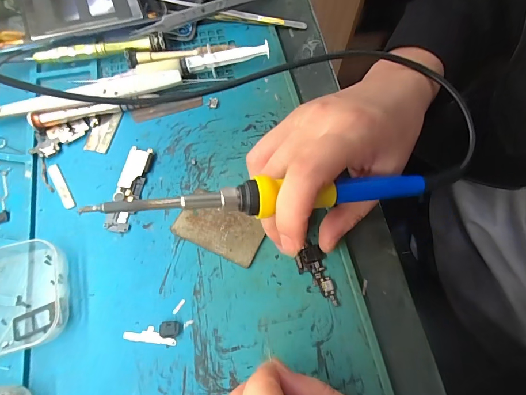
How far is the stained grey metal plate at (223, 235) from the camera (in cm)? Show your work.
Endpoints: (181, 211), (259, 248)
Physical span ≈ 6.0 cm
Span in pixels = √((259 − 181)² + (248 − 211)²) = 86 px
Focal length ≈ 320 px
Distance = focal length × physical span / span in pixels = 320 × 6.0 / 86 = 22.3 cm
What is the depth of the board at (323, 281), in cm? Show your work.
Endpoints: (311, 243), (334, 306)
Physical span ≈ 4.5 cm
Span in pixels = √((334 − 311)² + (306 − 243)²) = 67 px
Distance = focal length × physical span / span in pixels = 320 × 4.5 / 67 = 21.5 cm
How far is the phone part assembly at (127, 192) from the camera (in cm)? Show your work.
Endpoints: (143, 149), (113, 232)
Physical span ≈ 6.3 cm
Span in pixels = √((143 − 113)² + (232 − 149)²) = 88 px
Distance = focal length × physical span / span in pixels = 320 × 6.3 / 88 = 22.9 cm
